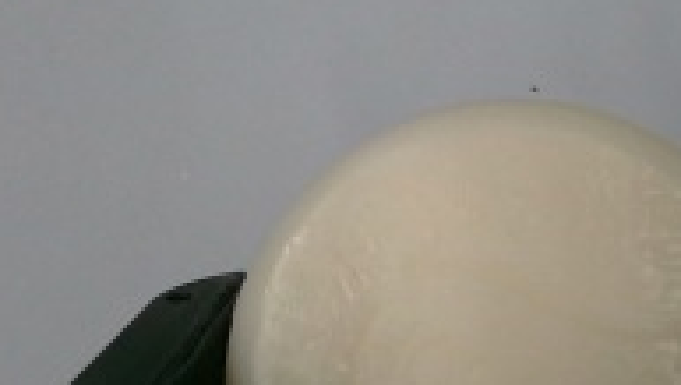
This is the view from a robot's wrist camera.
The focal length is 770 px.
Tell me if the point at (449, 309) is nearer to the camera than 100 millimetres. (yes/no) Yes.
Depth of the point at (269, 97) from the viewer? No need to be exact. About 189 millimetres.
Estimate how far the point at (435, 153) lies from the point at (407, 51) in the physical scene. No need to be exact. I get 120 millimetres.
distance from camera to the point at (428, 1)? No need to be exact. It's about 192 millimetres away.
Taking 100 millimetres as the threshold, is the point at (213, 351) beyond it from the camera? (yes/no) No.
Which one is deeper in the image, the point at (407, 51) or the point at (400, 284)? The point at (407, 51) is the more distant one.
